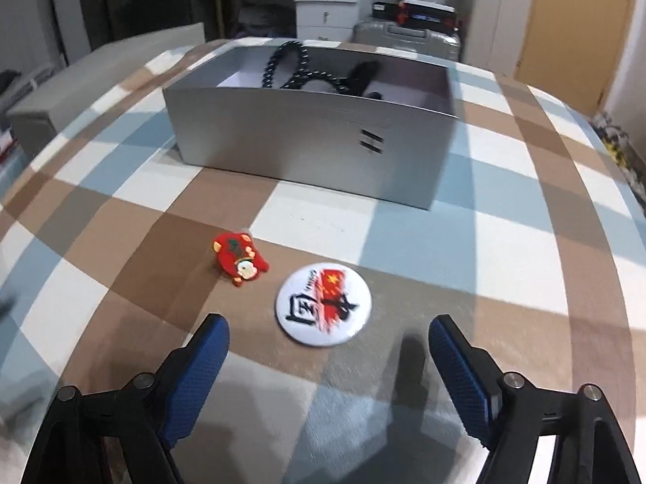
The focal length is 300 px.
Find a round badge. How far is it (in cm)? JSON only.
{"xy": [324, 302], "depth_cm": 13.0}
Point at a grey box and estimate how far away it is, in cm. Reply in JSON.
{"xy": [384, 149], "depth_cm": 15.4}
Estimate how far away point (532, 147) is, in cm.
23.9
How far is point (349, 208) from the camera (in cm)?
17.7
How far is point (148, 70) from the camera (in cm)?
36.7
